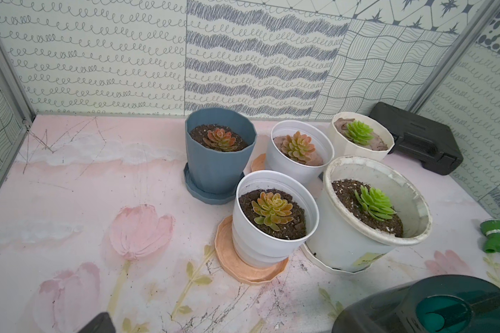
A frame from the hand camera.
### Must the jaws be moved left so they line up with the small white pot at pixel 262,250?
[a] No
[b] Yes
a

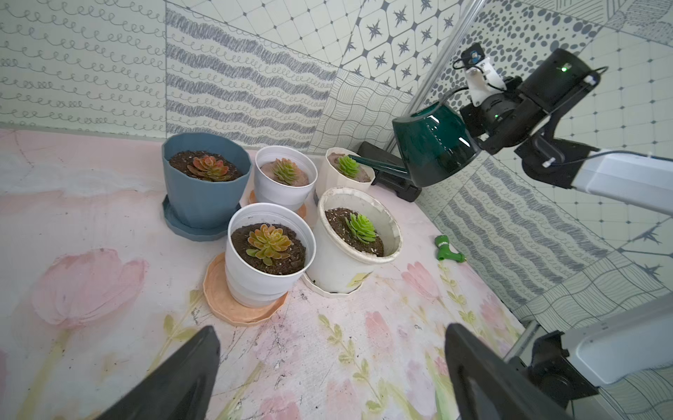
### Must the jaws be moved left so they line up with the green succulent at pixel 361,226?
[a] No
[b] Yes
a

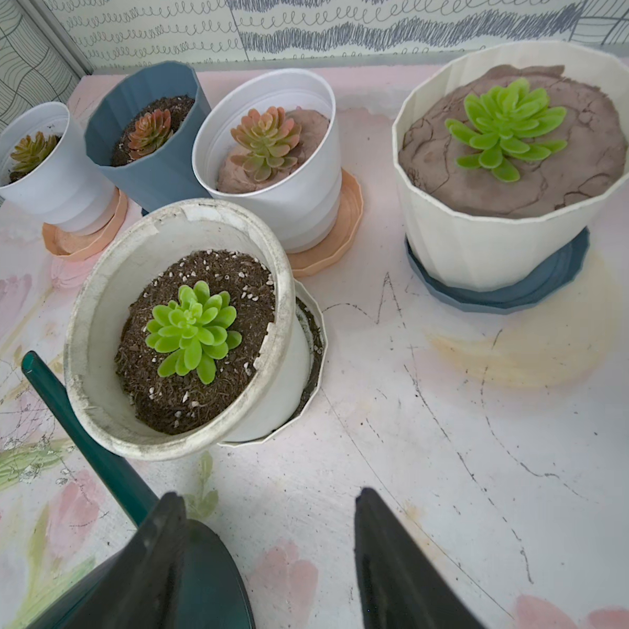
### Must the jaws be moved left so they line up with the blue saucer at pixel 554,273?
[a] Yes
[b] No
b

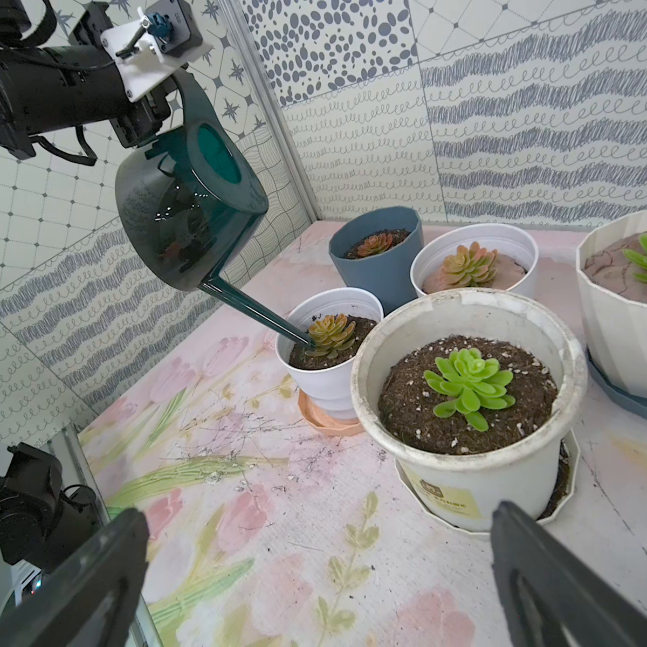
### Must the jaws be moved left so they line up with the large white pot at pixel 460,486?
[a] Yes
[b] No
b

